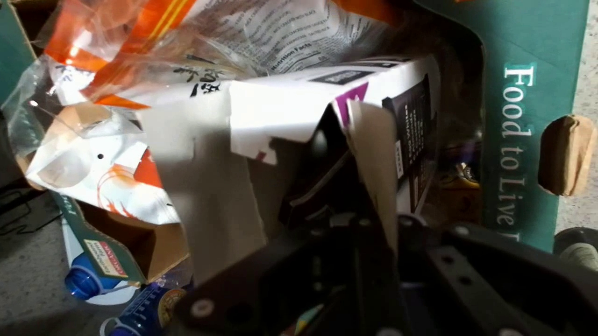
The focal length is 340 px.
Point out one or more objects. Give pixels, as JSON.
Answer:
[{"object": "white box", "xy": [280, 111]}]

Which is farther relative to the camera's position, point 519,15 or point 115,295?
point 115,295

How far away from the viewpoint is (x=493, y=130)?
0.844 ft

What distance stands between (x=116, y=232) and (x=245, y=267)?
49.5 cm

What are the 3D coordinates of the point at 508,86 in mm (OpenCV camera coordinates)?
(146, -58, 242)

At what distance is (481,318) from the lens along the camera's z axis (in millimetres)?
74

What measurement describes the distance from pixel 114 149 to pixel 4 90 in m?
0.139

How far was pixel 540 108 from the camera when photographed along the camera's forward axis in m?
0.243

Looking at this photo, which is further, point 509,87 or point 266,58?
point 266,58

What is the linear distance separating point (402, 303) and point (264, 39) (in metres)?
0.245

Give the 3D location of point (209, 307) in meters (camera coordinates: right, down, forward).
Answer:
(-0.023, 0.035, 0.086)

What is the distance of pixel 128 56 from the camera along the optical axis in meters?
0.270

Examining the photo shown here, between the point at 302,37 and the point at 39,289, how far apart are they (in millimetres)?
948

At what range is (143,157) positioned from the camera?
0.391 metres

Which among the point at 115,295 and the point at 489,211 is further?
the point at 115,295

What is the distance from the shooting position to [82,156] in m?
0.440

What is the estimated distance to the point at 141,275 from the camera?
0.519 m

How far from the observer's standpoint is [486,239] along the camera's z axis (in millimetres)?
114
